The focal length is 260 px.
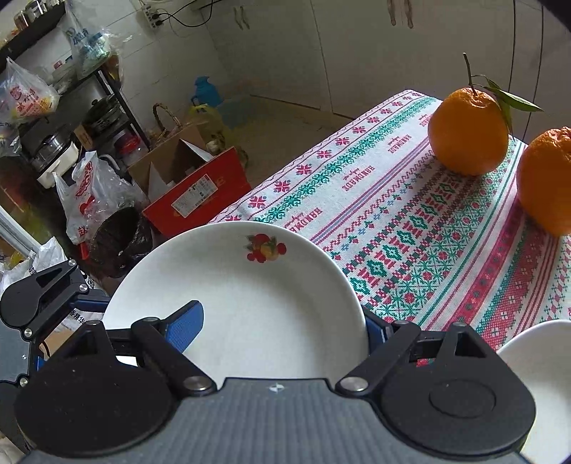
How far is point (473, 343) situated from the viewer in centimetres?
6.9

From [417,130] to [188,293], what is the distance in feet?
0.926

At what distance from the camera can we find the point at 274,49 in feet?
3.452

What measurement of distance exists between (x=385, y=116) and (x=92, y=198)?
1.093m

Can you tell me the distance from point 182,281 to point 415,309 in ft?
0.516

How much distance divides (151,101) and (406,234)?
163.6 centimetres

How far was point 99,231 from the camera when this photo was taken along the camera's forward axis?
0.818 meters

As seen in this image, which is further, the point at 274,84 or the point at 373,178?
the point at 274,84

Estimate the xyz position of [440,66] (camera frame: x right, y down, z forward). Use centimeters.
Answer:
(52.5, -57.0, 58.5)

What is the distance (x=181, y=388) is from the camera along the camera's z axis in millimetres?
54

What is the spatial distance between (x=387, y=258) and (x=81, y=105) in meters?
1.630

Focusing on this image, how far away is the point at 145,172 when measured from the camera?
87.5 cm

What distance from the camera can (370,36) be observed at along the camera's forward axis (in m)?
0.681

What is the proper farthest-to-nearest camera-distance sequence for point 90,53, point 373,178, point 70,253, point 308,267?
point 70,253 → point 90,53 → point 373,178 → point 308,267

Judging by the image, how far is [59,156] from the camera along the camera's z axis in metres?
0.828

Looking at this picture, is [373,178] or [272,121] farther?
[272,121]

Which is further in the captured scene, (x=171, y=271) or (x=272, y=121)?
(x=272, y=121)

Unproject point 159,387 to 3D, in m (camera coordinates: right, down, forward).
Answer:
(-0.027, 0.033, 0.051)

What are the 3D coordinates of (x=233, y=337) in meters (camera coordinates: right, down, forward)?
(-0.026, 0.056, 0.153)

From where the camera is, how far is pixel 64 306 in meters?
0.152

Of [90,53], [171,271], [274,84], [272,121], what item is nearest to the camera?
[171,271]

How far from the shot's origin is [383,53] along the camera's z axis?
70.4 cm

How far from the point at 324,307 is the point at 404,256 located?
0.265 ft
